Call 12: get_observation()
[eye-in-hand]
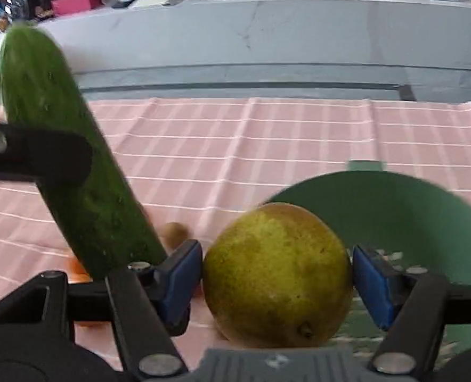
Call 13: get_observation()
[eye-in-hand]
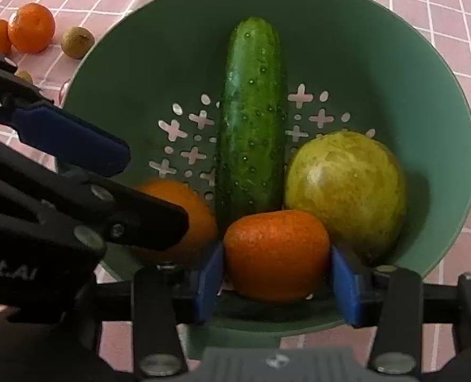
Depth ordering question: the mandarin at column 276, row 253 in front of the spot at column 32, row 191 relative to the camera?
No
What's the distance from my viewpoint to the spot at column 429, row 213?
6.7 inches
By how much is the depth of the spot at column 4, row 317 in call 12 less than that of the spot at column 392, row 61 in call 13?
5.0 inches
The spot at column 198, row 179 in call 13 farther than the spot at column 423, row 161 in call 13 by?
1.9 inches
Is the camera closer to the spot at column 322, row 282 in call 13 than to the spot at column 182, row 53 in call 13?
Yes
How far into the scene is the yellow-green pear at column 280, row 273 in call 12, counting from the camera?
4.6 inches
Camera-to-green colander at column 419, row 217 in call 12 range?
11.5 inches
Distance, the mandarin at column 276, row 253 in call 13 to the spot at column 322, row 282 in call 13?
0.9 inches
